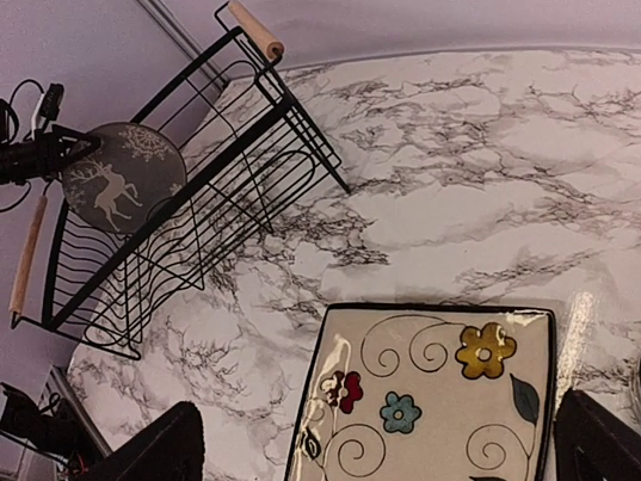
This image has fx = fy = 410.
Q: Is it a move to the right to line the TCP up with the square plate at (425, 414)?
A: yes
Q: Is the square plate still farther away than 3.1 in along the line the tool tip is pointing?
A: yes
